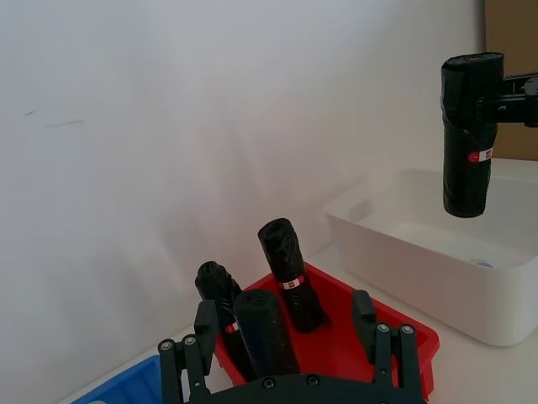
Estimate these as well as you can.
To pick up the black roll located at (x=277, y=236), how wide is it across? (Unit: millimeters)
38

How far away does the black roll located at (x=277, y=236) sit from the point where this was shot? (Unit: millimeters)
392

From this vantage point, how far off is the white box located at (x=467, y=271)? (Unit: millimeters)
327

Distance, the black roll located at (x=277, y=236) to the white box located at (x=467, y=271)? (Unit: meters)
0.201

